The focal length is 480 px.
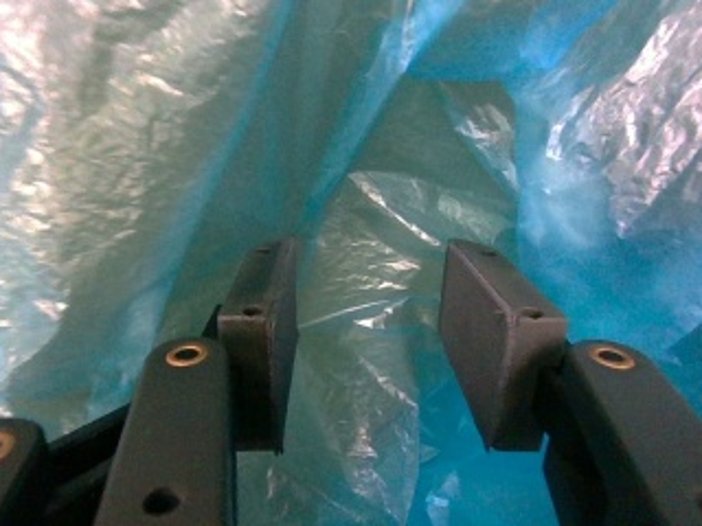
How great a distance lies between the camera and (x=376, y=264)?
0.147 metres

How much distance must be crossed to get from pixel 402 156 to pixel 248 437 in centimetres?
9.6

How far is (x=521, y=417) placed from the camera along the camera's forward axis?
75 mm

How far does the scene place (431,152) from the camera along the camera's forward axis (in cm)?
14.4

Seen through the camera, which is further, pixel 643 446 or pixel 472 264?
pixel 472 264

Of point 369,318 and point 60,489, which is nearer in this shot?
point 60,489

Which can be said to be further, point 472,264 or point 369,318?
point 369,318

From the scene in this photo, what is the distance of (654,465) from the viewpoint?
0.159 feet

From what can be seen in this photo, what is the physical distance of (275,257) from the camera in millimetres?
94

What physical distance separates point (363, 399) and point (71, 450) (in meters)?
0.089

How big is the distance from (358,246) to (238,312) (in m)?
0.078

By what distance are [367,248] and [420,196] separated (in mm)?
23

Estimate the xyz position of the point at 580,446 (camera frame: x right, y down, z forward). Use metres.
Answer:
(0.029, 0.023, 0.062)

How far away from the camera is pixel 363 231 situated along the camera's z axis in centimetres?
14.7

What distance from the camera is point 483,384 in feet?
0.263

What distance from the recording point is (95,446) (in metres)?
0.064

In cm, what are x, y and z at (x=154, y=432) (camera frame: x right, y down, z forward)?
(-2.2, 1.9, 5.3)
